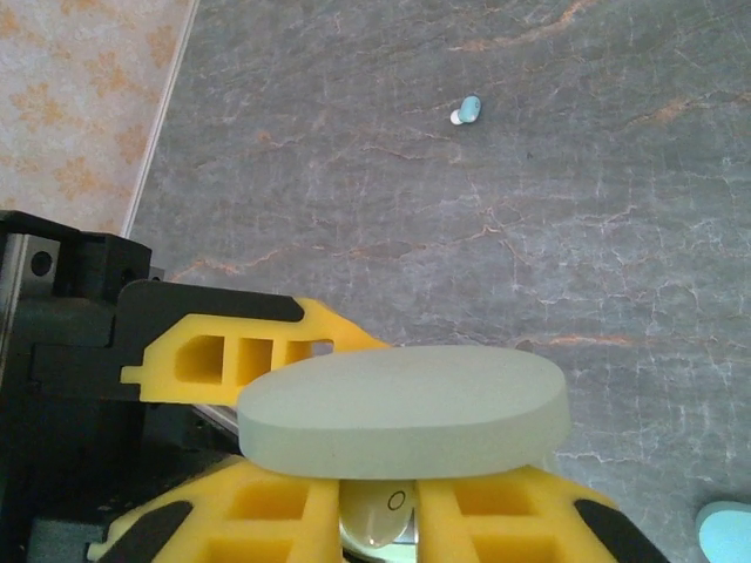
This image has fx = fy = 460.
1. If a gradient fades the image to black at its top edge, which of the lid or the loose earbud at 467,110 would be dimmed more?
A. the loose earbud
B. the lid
A
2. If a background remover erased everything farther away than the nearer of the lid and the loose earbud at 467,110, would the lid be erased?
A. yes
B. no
B
